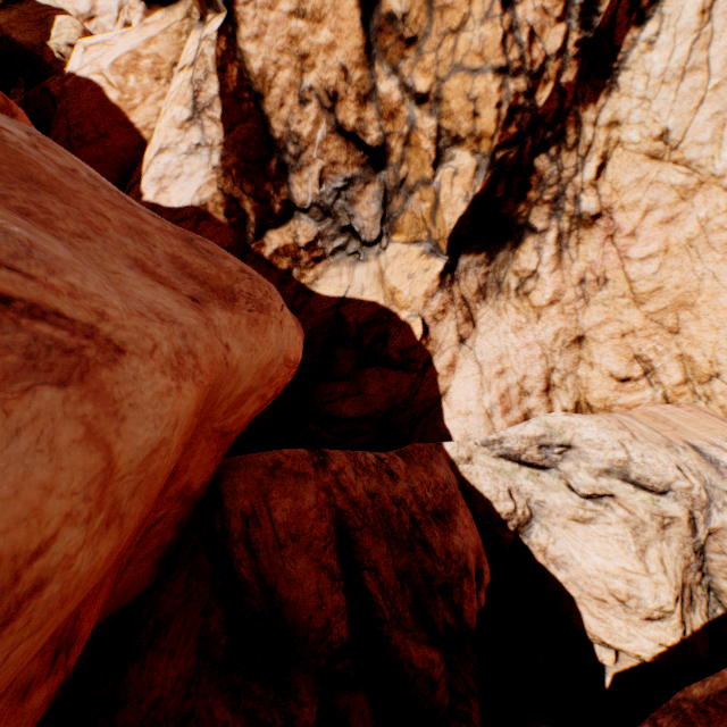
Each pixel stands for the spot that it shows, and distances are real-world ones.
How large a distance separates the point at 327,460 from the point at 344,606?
3405mm

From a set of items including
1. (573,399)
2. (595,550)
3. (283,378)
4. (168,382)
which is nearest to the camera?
(168,382)

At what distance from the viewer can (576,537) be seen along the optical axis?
1050 centimetres

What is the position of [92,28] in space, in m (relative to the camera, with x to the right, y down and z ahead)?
(-21.01, -25.94, 28.19)

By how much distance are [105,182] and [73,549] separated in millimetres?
5386

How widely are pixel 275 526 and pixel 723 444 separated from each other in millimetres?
12434

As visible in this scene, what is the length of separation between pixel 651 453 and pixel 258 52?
62.1ft

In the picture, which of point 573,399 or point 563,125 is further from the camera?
point 573,399

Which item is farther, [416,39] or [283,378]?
[416,39]

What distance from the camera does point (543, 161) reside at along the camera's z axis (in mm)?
12430

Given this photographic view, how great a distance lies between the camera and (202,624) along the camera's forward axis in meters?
6.50

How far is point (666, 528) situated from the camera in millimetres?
9633

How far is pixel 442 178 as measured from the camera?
12922 millimetres

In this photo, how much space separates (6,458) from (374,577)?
7105mm

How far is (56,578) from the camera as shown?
2193 mm

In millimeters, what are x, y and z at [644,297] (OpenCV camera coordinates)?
(10024, -2369, 12961)

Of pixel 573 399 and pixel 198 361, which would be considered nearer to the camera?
pixel 198 361

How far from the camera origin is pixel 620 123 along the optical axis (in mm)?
12445

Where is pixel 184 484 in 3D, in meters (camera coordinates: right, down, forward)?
(-2.96, 2.00, 6.01)

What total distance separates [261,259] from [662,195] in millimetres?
14840

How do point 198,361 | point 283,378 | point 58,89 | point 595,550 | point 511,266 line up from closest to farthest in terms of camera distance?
1. point 198,361
2. point 283,378
3. point 595,550
4. point 511,266
5. point 58,89

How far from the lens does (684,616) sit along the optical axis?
9.44 metres

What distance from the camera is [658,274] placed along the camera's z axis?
42.2 ft
